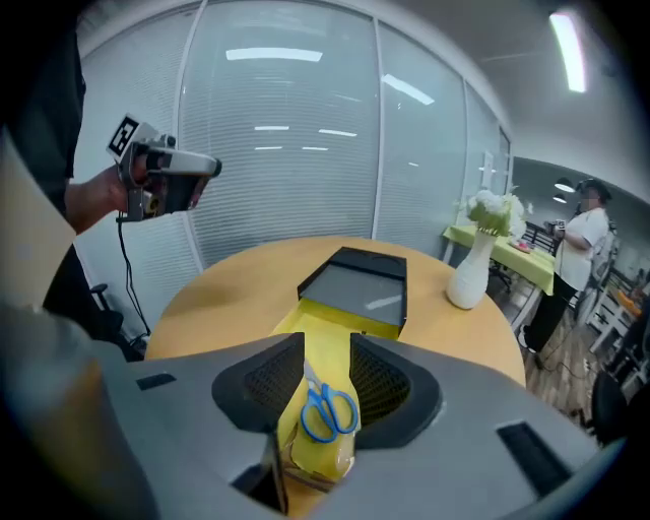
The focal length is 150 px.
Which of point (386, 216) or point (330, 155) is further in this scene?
point (386, 216)

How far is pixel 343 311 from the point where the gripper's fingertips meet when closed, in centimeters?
18.6

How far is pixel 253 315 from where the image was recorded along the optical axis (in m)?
0.33

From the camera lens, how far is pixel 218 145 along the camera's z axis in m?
0.55

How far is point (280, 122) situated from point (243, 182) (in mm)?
353

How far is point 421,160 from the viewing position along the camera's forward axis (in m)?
0.92

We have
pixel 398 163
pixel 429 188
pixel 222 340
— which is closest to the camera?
pixel 222 340

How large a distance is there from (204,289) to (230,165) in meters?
0.60

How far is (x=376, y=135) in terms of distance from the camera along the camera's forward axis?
2.465 ft

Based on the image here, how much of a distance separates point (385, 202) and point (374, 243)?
0.37 meters

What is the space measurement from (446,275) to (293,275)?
0.56 m

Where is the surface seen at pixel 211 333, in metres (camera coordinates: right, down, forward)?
(-0.244, 0.161, 0.266)

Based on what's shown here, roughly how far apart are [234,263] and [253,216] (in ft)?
1.01

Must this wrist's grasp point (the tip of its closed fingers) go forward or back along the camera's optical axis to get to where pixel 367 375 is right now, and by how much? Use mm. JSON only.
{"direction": "back", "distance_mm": 20}

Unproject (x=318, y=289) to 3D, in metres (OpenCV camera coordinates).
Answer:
(-0.016, 0.069, 0.335)

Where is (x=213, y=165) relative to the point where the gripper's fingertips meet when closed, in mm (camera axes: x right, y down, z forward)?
(-137, -174, 47)

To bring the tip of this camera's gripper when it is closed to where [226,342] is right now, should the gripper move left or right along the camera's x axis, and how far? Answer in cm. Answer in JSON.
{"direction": "left", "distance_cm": 19.0}

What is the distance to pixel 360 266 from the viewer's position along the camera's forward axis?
1.271 feet

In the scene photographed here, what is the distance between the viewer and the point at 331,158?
2.456ft

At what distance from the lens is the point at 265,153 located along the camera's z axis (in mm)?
641

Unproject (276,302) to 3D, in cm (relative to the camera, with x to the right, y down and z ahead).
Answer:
(-12.4, 11.1, 37.3)

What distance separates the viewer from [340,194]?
2.799ft

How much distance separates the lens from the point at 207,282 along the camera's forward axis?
1.420ft

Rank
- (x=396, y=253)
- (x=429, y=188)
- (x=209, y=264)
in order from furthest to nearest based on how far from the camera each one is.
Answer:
(x=429, y=188) → (x=209, y=264) → (x=396, y=253)

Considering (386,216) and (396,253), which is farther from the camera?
(386,216)

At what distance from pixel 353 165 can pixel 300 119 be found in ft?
1.25

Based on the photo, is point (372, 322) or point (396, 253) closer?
point (372, 322)
